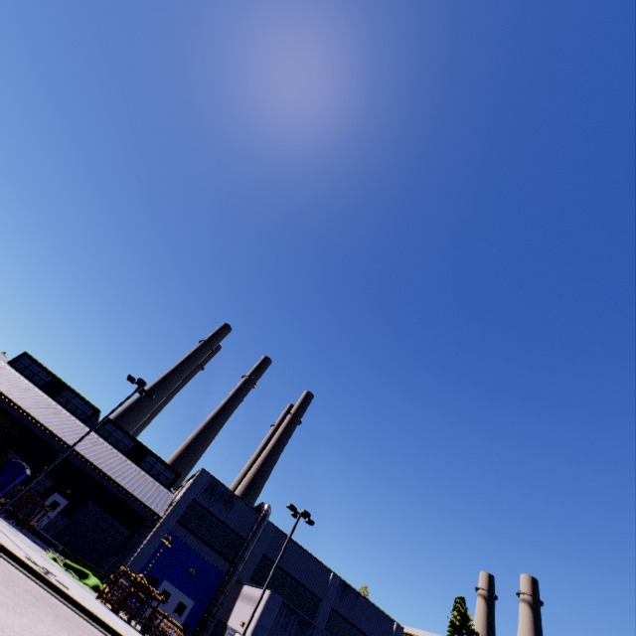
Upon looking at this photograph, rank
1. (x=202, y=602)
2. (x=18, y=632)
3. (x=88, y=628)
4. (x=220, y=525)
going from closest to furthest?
(x=18, y=632)
(x=88, y=628)
(x=202, y=602)
(x=220, y=525)

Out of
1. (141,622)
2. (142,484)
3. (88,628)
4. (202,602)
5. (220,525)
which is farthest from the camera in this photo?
(142,484)

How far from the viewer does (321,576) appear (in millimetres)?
29906

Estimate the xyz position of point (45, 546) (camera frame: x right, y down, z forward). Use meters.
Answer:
(-21.10, 17.64, 24.59)

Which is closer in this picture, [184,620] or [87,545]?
[184,620]

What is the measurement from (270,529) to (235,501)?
4.25 meters

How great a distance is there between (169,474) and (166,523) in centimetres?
1192

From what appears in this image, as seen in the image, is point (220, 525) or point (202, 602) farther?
point (220, 525)

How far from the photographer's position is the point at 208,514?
28219 mm

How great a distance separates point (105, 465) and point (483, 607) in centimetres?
6109

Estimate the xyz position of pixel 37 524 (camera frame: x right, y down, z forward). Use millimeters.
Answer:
(-24774, 18197, 28062)

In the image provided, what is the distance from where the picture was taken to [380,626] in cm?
3009

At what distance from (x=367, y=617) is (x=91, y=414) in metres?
35.6

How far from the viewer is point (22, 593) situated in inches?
427

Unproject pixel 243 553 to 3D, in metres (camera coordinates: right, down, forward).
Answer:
(-6.28, 19.94, 26.98)

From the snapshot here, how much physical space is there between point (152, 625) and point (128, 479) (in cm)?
1433

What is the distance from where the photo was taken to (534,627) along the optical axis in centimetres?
4459

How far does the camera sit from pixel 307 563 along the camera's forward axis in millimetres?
29906

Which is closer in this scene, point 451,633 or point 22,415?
point 451,633

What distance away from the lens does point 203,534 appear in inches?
1080

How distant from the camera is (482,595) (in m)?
52.6

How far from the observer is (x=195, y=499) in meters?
28.3

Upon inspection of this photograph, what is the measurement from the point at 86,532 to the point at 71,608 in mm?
20832
